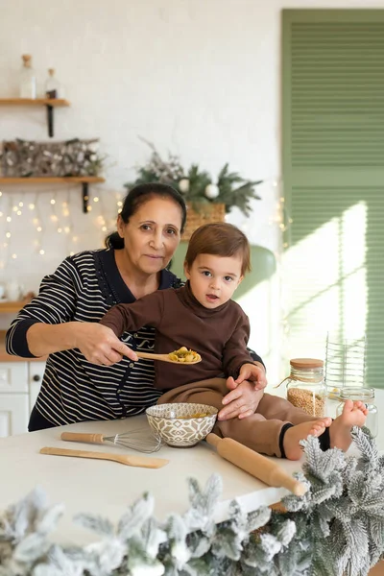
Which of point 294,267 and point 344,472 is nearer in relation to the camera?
point 344,472

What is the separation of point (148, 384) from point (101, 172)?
2.17 meters

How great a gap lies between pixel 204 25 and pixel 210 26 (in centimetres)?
3

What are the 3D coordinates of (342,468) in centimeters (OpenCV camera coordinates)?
(27, 33, 120)

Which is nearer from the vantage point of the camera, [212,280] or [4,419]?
[212,280]

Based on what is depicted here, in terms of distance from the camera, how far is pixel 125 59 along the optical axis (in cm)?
366

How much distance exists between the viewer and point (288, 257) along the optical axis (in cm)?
374

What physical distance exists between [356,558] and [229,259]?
74 centimetres

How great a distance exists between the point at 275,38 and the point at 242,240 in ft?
7.84

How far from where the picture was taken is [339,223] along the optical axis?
3.72 m

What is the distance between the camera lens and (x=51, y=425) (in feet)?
6.01

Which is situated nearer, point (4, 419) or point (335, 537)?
point (335, 537)

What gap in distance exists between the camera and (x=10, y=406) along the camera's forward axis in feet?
10.7

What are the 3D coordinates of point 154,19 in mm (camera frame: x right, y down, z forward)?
(-209, -1479, 3646)

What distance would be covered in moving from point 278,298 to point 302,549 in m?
2.63

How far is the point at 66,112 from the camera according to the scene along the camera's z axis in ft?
12.1

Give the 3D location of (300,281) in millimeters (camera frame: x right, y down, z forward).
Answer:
(611, -35, 3740)

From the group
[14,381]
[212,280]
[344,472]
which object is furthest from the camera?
[14,381]

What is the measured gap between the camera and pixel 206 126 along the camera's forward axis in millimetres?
3703

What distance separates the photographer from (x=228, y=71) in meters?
3.68

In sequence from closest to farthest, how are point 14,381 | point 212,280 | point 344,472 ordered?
1. point 344,472
2. point 212,280
3. point 14,381

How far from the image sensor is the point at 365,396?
1.47m

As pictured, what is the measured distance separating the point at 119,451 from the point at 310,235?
259 centimetres
